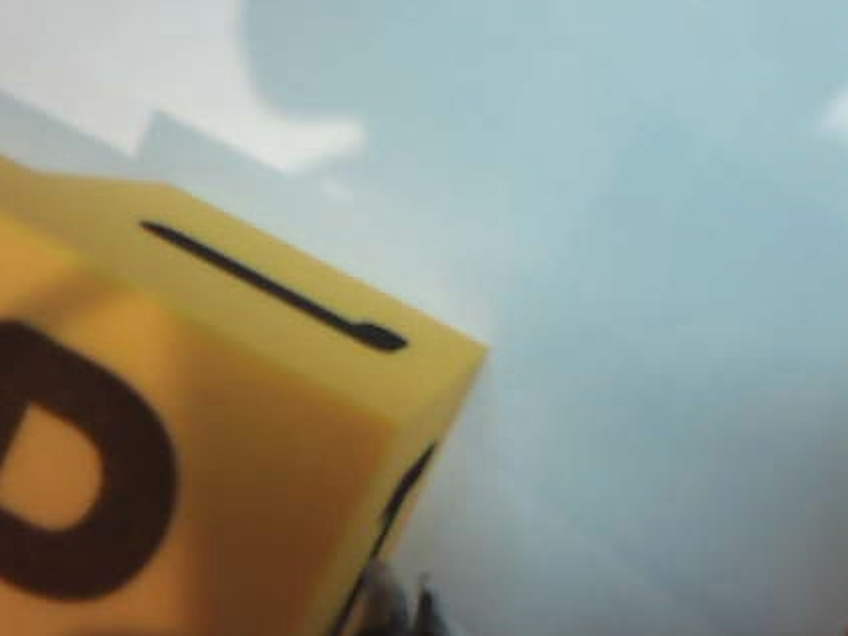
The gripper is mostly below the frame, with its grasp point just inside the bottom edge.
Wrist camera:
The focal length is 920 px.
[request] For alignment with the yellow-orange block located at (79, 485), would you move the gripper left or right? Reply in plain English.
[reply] To line up with the yellow-orange block located at (79, 485), the gripper must shift left.
